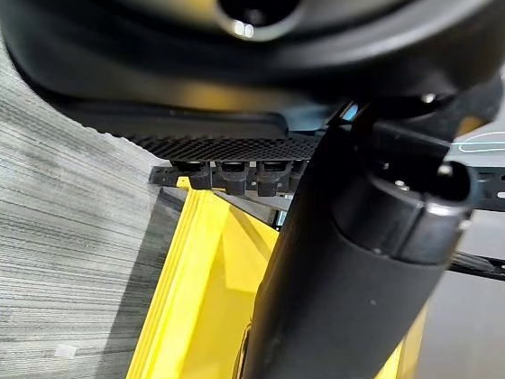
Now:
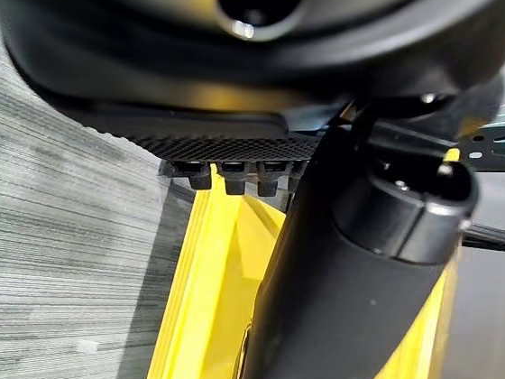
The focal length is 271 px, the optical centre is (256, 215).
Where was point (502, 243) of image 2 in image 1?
[473, 268]
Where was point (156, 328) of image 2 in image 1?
[136, 334]
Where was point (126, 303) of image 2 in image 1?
[107, 309]
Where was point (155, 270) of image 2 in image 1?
[139, 276]
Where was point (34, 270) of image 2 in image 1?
[16, 273]
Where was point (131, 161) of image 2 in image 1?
[121, 168]
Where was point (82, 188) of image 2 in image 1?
[70, 193]
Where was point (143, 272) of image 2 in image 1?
[127, 278]
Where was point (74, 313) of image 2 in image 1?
[53, 317]
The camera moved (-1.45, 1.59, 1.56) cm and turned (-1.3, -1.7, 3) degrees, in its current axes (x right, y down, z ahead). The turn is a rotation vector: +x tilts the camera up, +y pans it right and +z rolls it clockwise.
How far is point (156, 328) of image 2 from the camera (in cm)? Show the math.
In image 1: (136, 334)
Lens distortion: small
With the camera's turn undone = (136, 334) rotated by (1.3, 1.7, -3) degrees = (153, 331)
Parallax in x = 153 - 156 = -3 px, too small to triangulate
Estimated depth ≈ 69.6 cm
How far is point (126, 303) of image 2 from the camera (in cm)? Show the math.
In image 1: (107, 309)
Lens distortion: small
With the camera's turn undone = (107, 309) rotated by (1.3, 1.7, -3) degrees = (123, 308)
Parallax in y = 308 - 303 = 5 px, too small to triangulate
Estimated depth ≈ 63.5 cm
